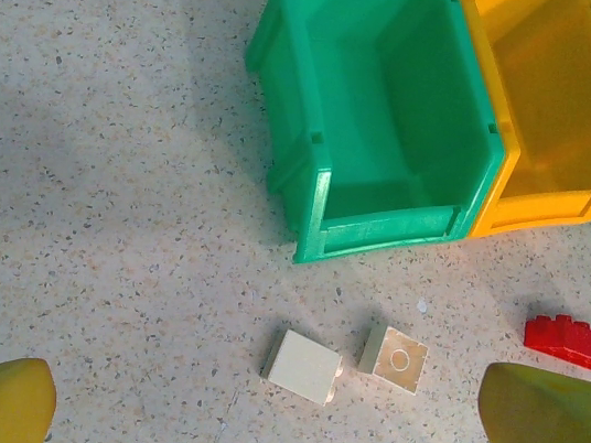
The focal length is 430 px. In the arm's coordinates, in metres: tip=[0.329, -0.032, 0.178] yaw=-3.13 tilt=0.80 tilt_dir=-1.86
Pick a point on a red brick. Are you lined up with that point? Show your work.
Red brick: pixel (568, 342)
Where the gripper would land, going straight down: (182, 363)
Error right in the picture ≈ 0.254 m
Error up in the picture ≈ 0.014 m
Picture right, in the arm's axes = (cos(yaw), sin(yaw)) = (cos(-3.13), sin(-3.13)) = (-1.000, -0.012)
Picture up, in the arm's axes = (-sin(yaw), cos(yaw)) = (0.012, -1.000)
Move = error right × picture right + error up × picture up = 0.254 × (-1.000, -0.012) + 0.014 × (0.012, -1.000) = (-0.254, -0.017) m
Goal = tip + move = (0.329, -0.032) + (-0.254, -0.017) = (0.075, -0.049) m
Distance to move = √((-0.254)² + (-0.017)²) = 0.255 m
Lined up (within 0.02 m)? 0.255 ≥ 0.02, so no
